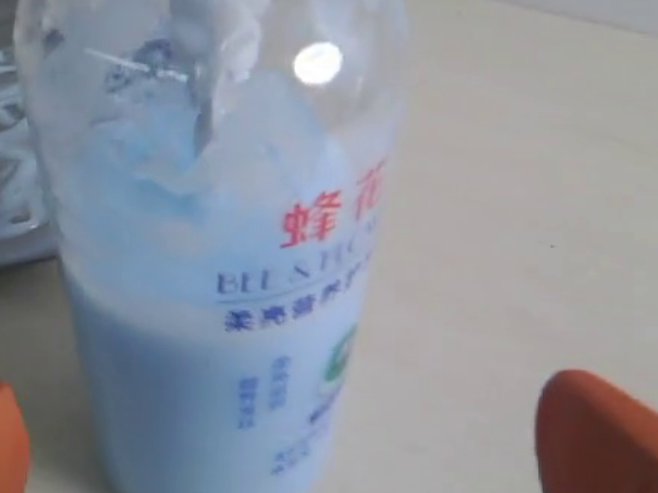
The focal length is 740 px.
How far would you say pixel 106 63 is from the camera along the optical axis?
13.8 cm

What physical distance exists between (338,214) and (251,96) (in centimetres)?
3.3

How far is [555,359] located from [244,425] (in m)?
0.17

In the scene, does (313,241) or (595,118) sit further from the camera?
(595,118)

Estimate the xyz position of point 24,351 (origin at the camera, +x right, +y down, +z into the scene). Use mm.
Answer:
(-122, 42, 291)

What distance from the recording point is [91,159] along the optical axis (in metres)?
0.15

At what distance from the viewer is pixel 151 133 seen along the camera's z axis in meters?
0.14

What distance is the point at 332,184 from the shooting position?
5.87 inches

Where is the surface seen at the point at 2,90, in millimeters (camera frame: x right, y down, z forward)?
(-185, -88, 405)

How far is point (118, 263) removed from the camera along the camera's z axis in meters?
0.16

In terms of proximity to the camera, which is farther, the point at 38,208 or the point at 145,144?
the point at 38,208

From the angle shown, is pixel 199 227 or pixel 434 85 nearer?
pixel 199 227

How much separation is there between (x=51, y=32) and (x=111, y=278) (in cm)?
5.5

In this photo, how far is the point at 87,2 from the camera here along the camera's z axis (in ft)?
0.45

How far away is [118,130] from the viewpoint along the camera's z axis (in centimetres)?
14.1

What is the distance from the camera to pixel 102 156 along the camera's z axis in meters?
0.14

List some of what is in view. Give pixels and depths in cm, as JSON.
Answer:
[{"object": "bottle", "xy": [229, 314], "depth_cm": 16.4}]

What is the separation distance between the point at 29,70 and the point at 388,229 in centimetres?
23.3
